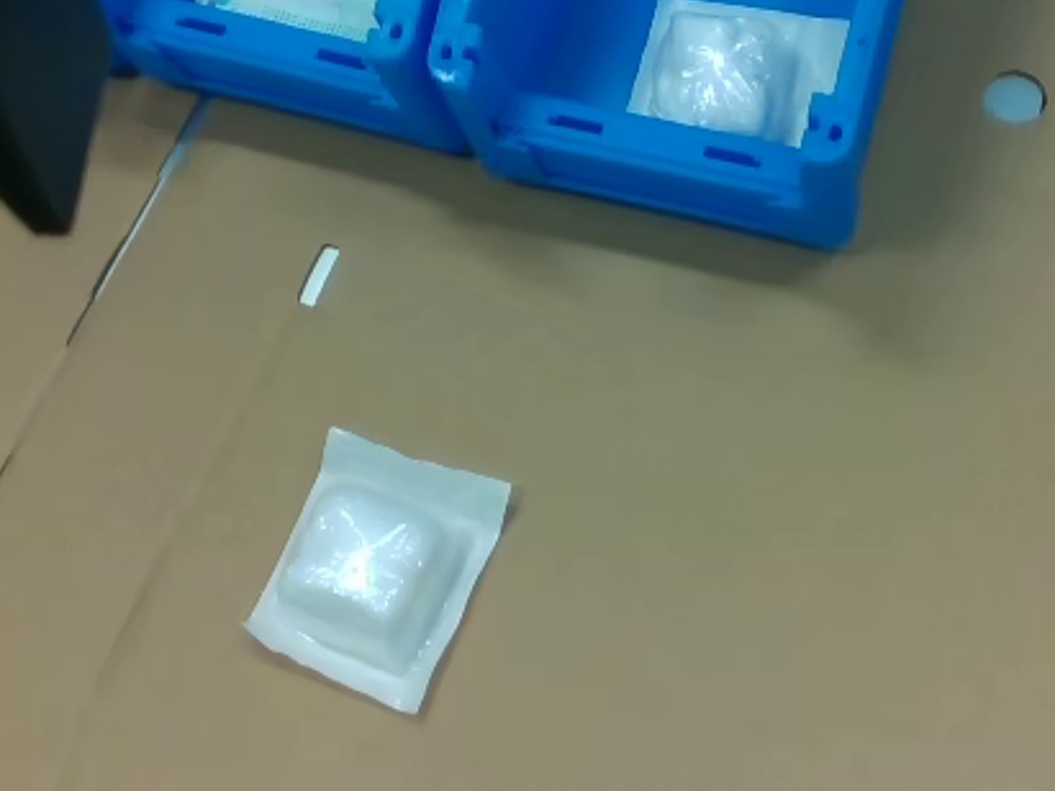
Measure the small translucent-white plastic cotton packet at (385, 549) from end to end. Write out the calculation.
Actual span ~ 8.0 cm
Edges: (330, 677), (423, 463)
Apparent span = sqrt((423 - 330)**2 + (677 - 463)**2) = 233 px
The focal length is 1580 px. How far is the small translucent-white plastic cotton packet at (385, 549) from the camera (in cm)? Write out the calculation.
Distance = focal length * actual span / apparent span = 1580 * 8.0 / 233 = 54.2 cm
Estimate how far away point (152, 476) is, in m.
0.598
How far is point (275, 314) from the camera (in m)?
0.627
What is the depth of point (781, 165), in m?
0.569
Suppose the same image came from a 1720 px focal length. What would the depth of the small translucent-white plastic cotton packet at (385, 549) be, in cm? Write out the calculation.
Distance = focal length * actual span / apparent span = 1720 * 8.0 / 233 = 59.1 cm
